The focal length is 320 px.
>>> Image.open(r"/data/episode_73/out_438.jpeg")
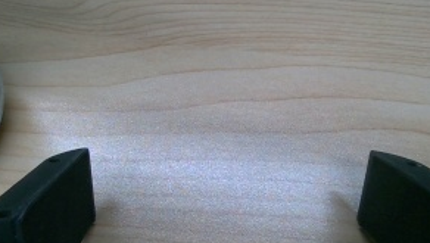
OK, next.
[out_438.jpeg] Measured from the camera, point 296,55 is 8 centimeters away.
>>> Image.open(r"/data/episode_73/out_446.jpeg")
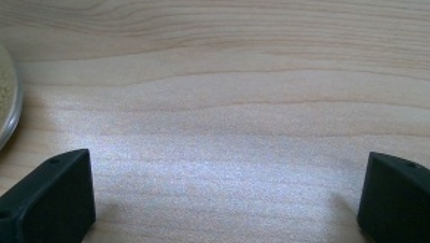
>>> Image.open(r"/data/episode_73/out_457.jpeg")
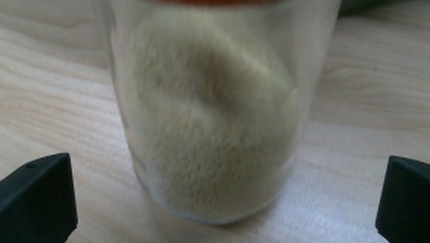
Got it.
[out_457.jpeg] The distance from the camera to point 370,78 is 18 centimeters.
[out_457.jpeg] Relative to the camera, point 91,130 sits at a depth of 15 centimeters.
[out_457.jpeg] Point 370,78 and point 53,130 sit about 17 centimeters from each other.
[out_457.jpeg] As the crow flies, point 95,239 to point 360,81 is 16 centimeters.
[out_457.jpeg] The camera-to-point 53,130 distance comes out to 14 centimeters.
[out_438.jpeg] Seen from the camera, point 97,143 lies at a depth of 7 centimeters.
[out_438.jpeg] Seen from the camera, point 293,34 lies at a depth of 8 centimeters.
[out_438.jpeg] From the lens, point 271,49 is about 8 centimeters away.
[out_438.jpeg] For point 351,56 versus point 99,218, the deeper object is point 351,56.
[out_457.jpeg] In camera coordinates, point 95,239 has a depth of 12 centimeters.
